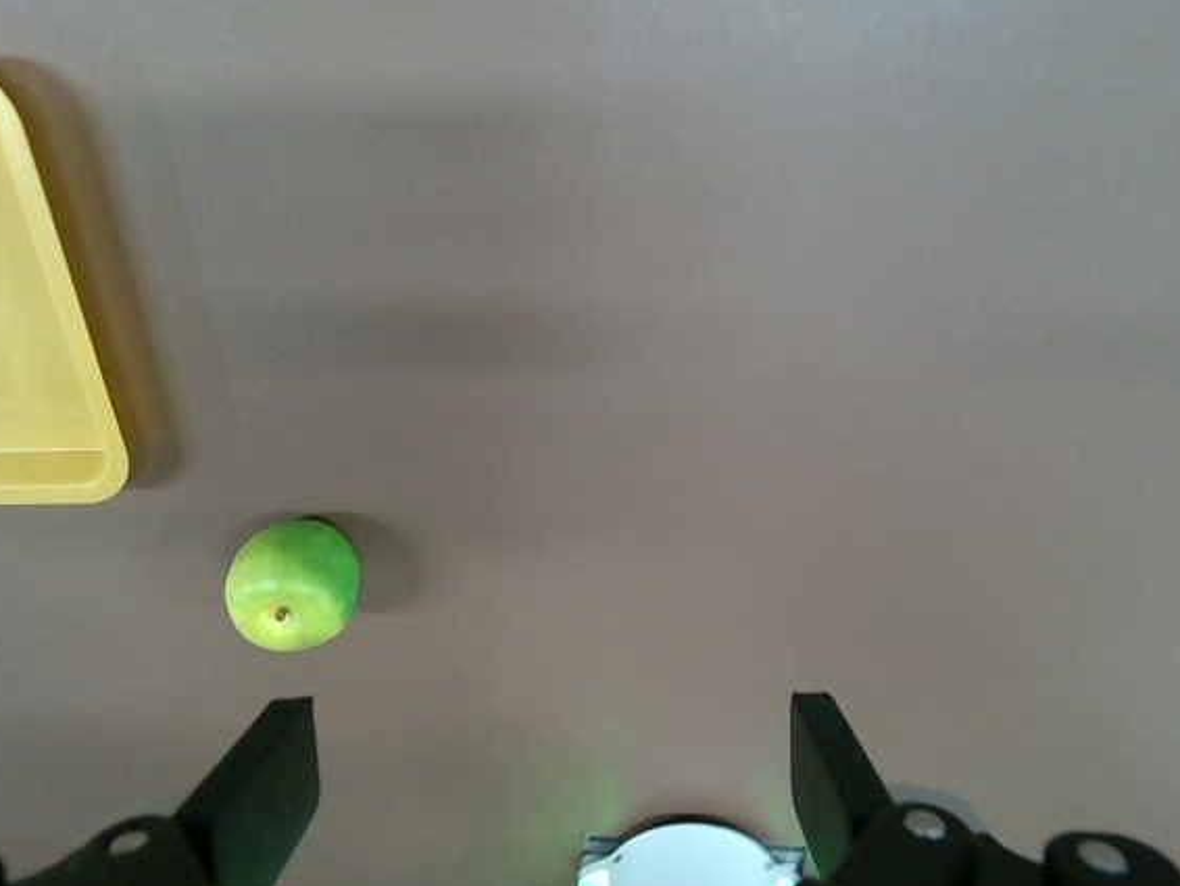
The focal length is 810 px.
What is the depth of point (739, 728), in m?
0.614
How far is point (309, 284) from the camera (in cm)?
47.5
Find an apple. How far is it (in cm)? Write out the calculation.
Position in the image: (290, 591)
Endpoints: (226, 584), (357, 584)
Apparent size = 357 - 226 = 131 px
Actual size ≈ 7.8 cm
Distance from the camera = focal length × actual size / apparent size = 810 × 7.8 / 131 = 48.2 cm
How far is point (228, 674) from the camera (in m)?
0.609
